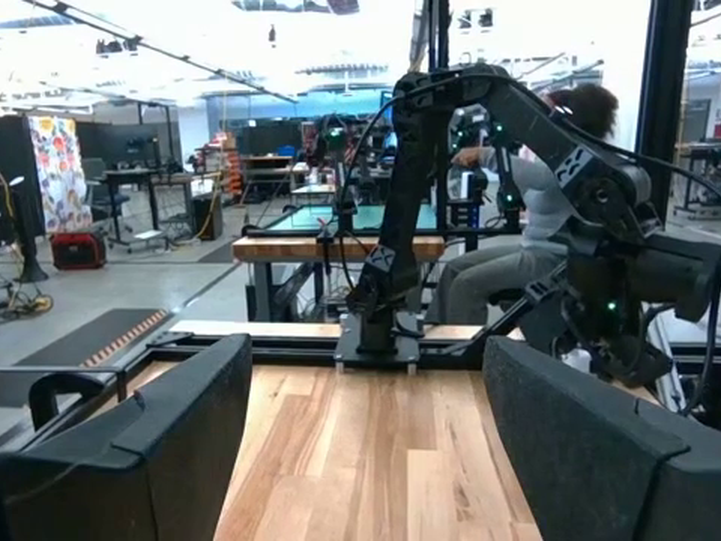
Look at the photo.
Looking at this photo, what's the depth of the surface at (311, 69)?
approx. 4.88 m
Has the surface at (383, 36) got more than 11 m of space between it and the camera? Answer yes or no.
no
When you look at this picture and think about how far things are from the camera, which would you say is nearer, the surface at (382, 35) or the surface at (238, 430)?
the surface at (238, 430)
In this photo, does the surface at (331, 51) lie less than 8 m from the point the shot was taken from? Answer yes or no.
yes
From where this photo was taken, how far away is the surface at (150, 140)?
approx. 5.01 m
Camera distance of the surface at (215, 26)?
approx. 4.73 m
